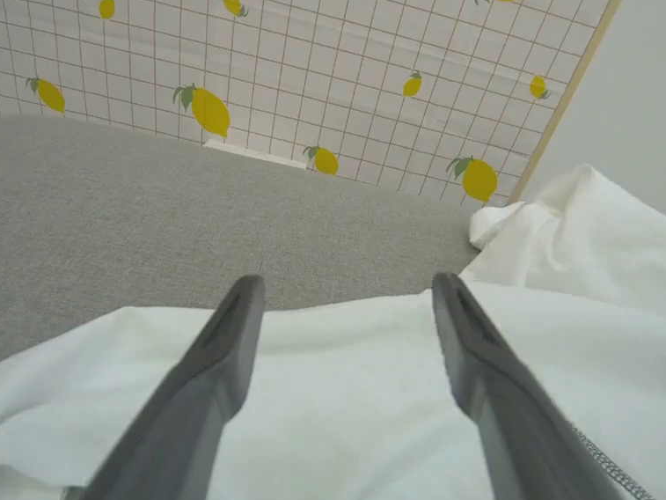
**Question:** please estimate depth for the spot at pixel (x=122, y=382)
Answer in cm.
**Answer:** Roughly 20.4 centimetres.

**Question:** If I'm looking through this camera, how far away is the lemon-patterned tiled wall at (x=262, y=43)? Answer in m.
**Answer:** The camera is 0.825 metres from the lemon-patterned tiled wall at (x=262, y=43).

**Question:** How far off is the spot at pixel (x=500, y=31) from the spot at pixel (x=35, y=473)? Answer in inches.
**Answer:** They're about 35.2 inches apart.

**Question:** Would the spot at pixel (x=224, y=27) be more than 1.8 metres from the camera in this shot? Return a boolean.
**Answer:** False

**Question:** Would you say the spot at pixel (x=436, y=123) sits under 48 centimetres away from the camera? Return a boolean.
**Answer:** False

